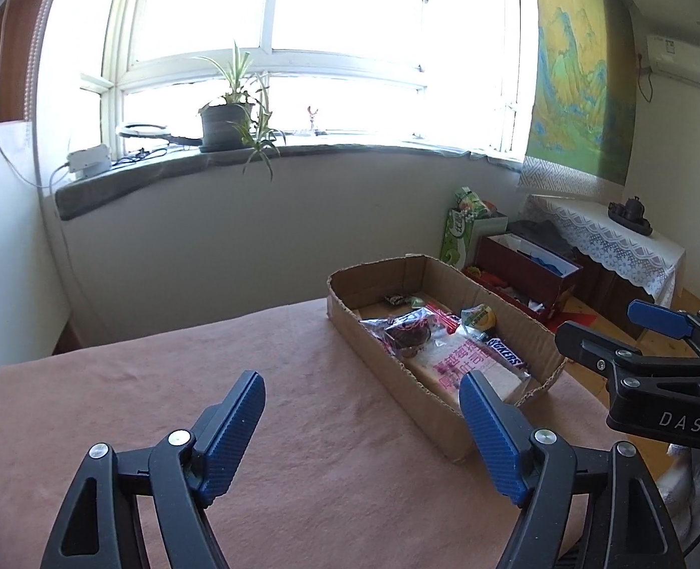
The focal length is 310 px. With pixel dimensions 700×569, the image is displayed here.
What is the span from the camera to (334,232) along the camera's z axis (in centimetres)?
84.8

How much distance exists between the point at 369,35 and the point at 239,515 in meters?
1.887

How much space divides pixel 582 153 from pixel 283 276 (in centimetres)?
151.1

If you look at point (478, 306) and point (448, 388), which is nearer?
point (448, 388)

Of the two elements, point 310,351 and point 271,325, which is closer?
point 310,351

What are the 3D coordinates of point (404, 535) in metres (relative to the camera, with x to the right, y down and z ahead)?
(0.039, 0.188, 0.173)

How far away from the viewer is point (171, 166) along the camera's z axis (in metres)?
0.585

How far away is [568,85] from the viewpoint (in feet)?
2.924

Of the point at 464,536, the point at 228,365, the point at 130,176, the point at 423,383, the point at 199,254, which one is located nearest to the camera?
the point at 464,536

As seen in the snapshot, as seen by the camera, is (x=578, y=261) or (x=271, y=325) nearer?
(x=271, y=325)

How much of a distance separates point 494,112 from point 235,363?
86.97 inches

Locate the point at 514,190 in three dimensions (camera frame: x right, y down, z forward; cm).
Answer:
(65.5, -38.0, 106.8)

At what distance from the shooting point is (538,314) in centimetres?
73.9

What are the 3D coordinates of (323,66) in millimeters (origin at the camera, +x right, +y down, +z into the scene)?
(-142, -1072, 1243)

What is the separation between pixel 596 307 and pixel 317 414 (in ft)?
4.731

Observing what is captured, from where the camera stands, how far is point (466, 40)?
140.2cm

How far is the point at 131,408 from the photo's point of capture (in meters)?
0.255

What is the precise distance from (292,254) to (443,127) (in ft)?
4.666

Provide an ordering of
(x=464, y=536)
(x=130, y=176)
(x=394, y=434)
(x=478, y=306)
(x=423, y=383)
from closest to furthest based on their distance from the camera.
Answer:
(x=464, y=536) → (x=394, y=434) → (x=423, y=383) → (x=478, y=306) → (x=130, y=176)

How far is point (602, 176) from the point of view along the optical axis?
4.204 ft

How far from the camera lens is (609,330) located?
79.5cm

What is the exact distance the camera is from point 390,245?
0.950 m

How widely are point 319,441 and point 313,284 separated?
0.661 metres
